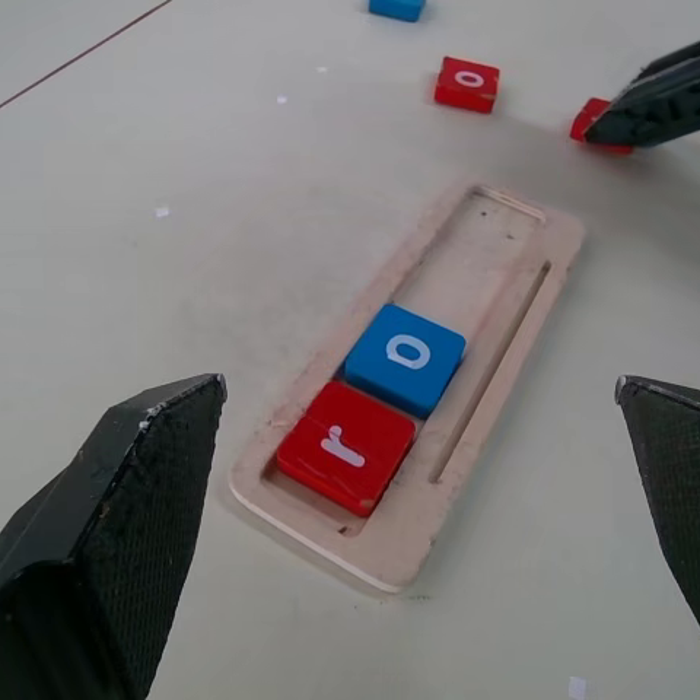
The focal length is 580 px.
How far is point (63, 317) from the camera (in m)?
0.19
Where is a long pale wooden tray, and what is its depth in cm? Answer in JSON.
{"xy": [484, 263], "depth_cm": 22.1}
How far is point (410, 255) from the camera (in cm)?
21.7
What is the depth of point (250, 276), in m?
0.21
